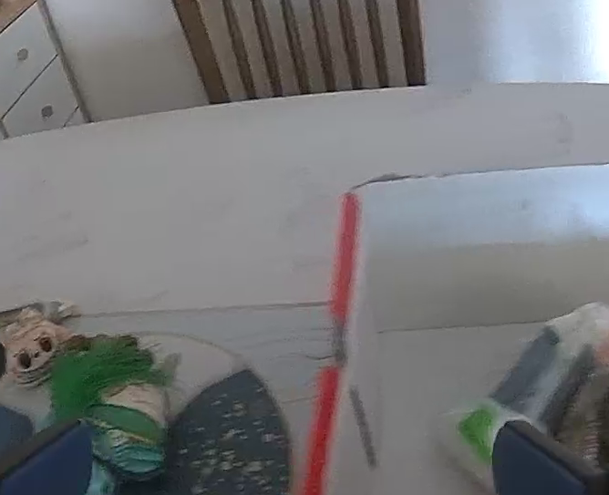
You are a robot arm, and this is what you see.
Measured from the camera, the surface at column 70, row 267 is 0.542 m away.
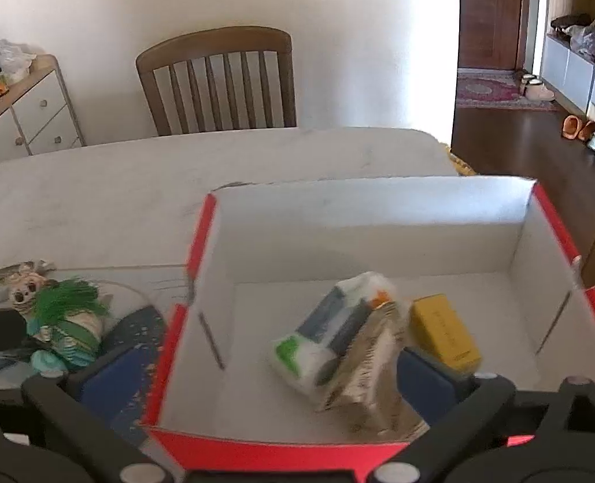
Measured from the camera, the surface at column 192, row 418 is 0.256 m away.
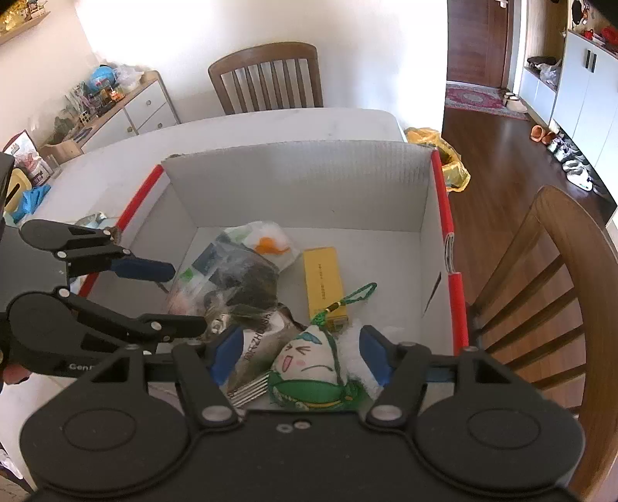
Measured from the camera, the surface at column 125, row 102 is 0.889 m away.
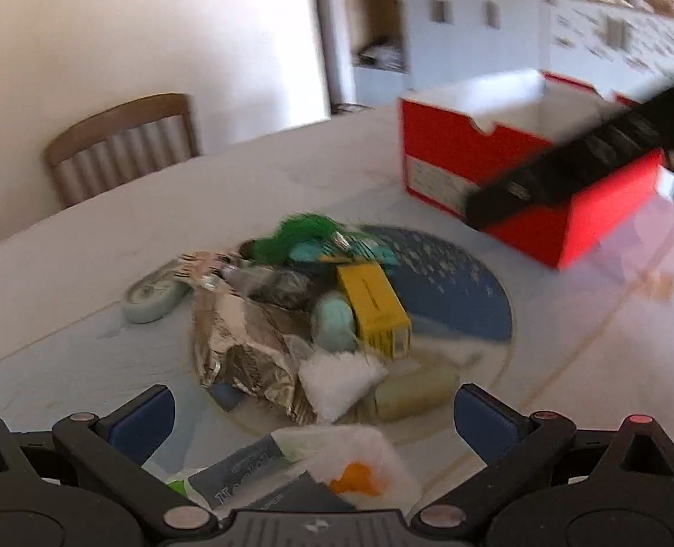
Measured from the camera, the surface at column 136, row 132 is 1.110 m away.
